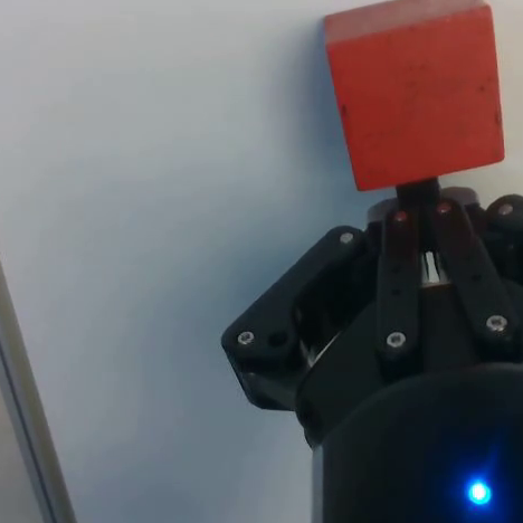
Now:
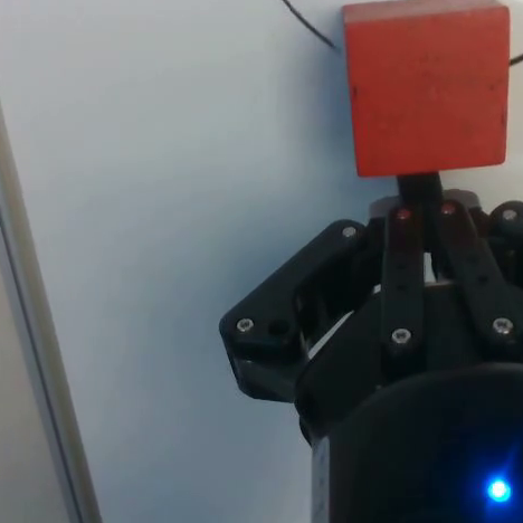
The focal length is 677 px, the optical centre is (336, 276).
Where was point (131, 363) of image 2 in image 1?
[65, 238]
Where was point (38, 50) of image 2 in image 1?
out of view
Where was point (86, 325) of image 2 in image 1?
[11, 191]
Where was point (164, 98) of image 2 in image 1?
out of view
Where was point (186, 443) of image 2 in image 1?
[133, 334]
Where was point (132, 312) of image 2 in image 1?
[62, 174]
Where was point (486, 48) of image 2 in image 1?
moved
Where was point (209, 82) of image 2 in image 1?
out of view
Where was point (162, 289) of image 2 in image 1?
[94, 146]
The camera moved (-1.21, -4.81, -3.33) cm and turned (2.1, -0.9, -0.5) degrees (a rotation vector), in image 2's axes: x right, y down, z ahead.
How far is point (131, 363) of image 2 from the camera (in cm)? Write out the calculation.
Match in image 1: (65, 238)
Lens distortion: small
Without the rotation = (65, 238) rotated by (-2.1, 0.9, 0.5) degrees = (78, 261)
Shift in y = 261 - 363 = -102 px
Pixels from centre = 261 - 276 = -15 px
Depth = (focal length * move down - pixels from centre * move ahead) / shift = (677 * (-4.81) - (-15) * (-3.33)) / (-102) = (-3256.37 - 49.95) / (-102) = -3306.32 / (-102) = 32.4 cm
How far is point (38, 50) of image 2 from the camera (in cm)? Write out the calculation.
Match in image 1: out of view, so can't triangulate
Estimated depth: about 25.4 cm
